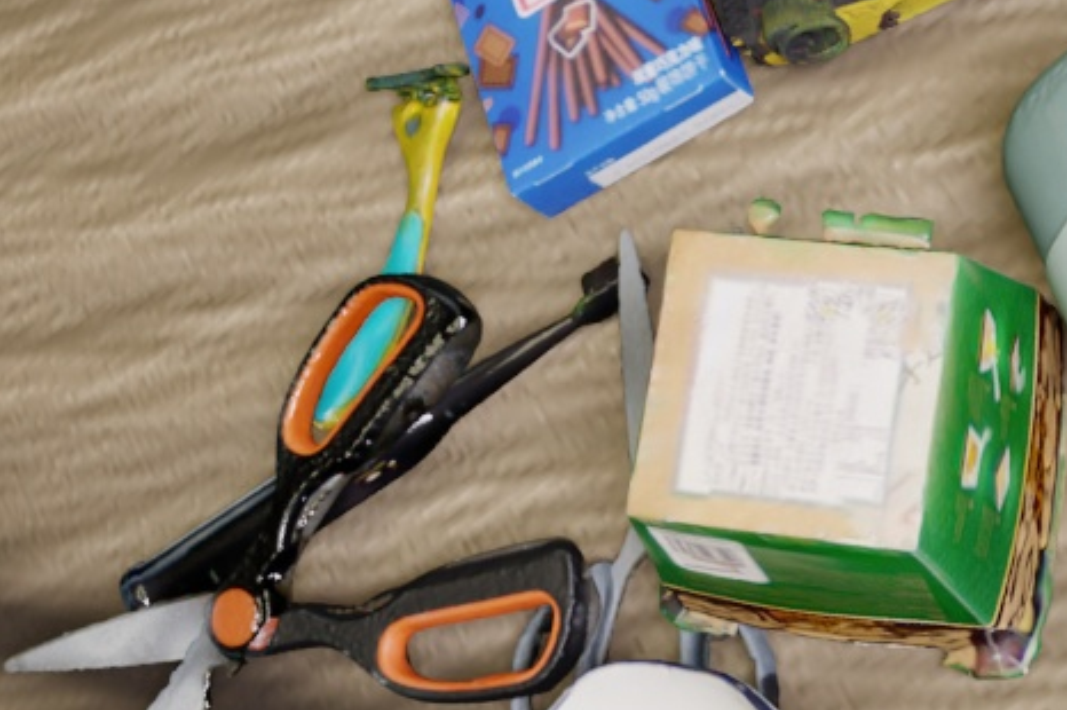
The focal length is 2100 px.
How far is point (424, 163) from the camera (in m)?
0.701
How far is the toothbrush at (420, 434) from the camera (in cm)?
70.1
